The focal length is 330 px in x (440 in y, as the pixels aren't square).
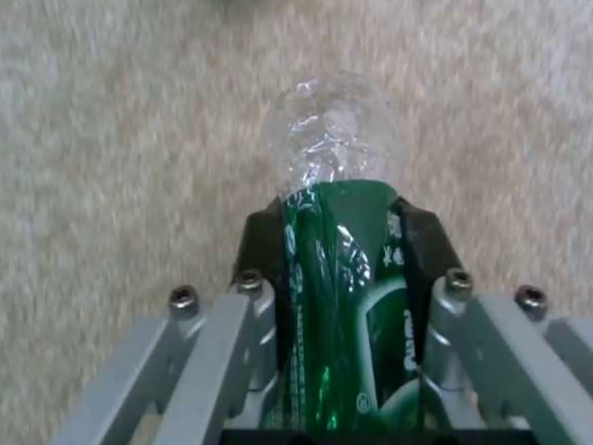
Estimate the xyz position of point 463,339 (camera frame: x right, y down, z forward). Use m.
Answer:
(0.041, 0.022, 0.080)

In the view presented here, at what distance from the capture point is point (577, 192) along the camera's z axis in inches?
6.18

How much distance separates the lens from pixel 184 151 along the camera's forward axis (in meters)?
0.142

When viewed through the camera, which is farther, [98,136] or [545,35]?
[545,35]

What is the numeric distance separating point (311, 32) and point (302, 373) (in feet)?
0.413

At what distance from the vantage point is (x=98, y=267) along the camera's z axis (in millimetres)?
127

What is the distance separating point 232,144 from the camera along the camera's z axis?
0.145m

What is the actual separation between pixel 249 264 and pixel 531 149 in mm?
150

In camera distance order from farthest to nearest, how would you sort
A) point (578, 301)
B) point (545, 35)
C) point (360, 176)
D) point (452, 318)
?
point (545, 35) → point (578, 301) → point (360, 176) → point (452, 318)

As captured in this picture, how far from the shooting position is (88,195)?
0.134 metres

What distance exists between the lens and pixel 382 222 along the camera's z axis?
10.6 centimetres

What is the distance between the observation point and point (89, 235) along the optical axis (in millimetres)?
130

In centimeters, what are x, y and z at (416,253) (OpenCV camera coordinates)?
(3.5, 0.7, 9.6)

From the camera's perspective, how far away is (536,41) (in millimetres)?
180

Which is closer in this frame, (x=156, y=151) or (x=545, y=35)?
(x=156, y=151)

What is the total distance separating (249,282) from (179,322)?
1.9 centimetres

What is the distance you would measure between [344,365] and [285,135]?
66 millimetres

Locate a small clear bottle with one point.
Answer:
(334, 241)
